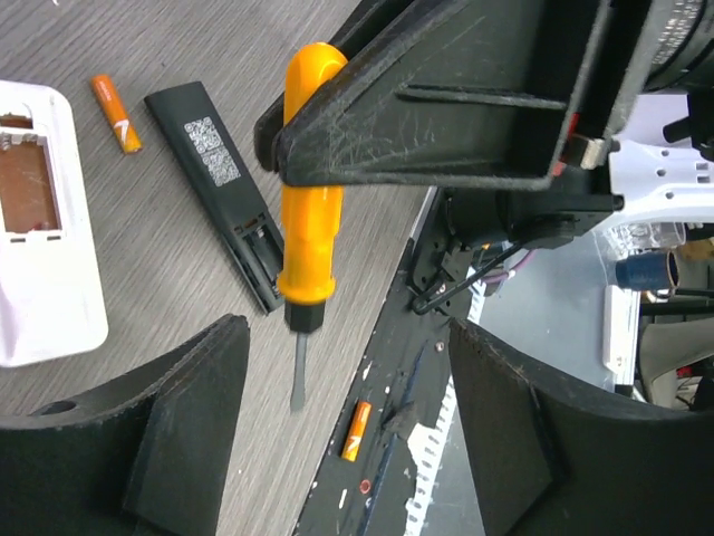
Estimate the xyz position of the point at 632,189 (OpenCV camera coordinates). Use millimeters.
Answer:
(207, -61, 328)

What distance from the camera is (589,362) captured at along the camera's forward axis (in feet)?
2.116

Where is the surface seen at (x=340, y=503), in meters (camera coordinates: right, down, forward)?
(-0.013, 0.170, 0.318)

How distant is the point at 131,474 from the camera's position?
0.071m

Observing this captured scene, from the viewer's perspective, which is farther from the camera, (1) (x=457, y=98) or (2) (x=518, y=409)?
(1) (x=457, y=98)

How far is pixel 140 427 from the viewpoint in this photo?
0.242 feet

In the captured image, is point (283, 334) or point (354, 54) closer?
point (354, 54)

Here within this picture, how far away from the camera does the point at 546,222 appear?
34.4 centimetres

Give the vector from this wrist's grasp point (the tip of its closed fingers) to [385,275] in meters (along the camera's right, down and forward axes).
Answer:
(0.027, -0.014, 0.230)

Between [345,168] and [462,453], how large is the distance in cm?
37.9

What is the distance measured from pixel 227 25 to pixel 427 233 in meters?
0.234

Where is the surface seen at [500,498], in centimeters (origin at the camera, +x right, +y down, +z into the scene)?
(3.2, 5.2, 9.8)

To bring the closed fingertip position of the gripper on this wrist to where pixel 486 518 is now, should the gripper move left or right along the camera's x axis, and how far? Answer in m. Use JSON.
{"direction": "right", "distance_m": 0.036}

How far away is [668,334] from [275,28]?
230.8cm

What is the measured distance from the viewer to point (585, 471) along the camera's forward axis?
2.48 inches

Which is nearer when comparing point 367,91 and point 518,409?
point 518,409

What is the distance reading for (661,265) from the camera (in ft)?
2.286

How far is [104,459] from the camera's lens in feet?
0.207

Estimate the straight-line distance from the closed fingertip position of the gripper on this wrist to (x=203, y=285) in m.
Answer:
0.152

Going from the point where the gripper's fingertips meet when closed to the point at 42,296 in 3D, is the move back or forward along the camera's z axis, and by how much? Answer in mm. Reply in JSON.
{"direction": "forward", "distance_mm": 47}

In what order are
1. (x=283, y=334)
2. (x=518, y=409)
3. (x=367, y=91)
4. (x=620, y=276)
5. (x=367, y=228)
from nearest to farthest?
1. (x=518, y=409)
2. (x=367, y=91)
3. (x=283, y=334)
4. (x=367, y=228)
5. (x=620, y=276)

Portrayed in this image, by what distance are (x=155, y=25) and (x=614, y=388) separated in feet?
2.498

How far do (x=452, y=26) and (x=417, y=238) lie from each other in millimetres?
306

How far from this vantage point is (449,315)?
42.3 cm

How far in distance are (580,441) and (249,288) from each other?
0.818ft

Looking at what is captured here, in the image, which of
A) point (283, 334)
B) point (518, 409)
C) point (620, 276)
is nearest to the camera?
point (518, 409)

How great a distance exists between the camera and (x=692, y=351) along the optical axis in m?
1.892
